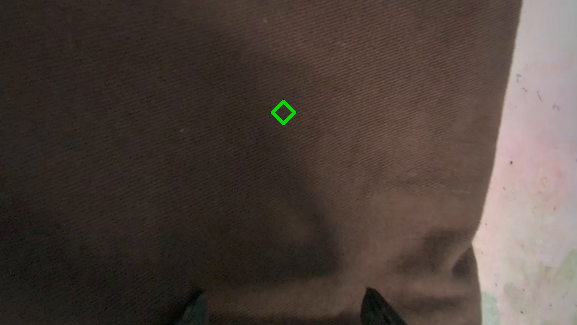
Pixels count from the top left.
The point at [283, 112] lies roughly 7 centimeters from the fingertips.
